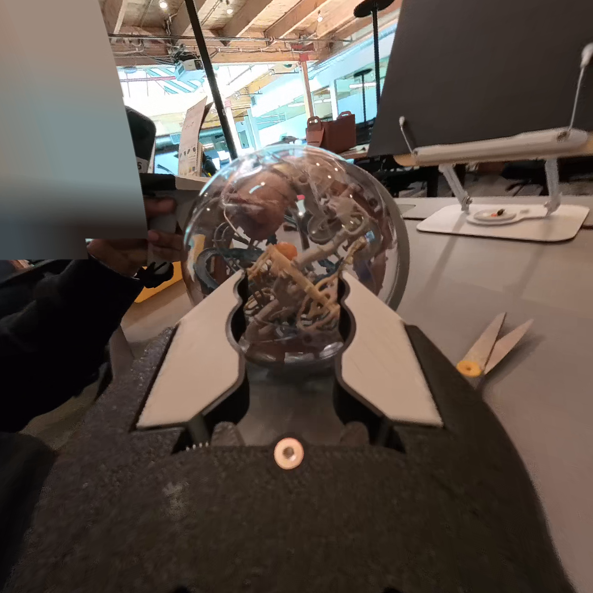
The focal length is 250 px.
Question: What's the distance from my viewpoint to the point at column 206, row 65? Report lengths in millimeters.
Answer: 1443 mm

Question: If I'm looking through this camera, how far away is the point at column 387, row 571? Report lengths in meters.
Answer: 0.038 m

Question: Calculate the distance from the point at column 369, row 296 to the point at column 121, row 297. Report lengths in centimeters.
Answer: 37.7 cm

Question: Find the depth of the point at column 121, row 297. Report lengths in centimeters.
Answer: 35.7 cm

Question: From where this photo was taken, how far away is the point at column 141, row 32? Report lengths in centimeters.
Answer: 459.4 cm

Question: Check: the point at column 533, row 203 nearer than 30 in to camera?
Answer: yep

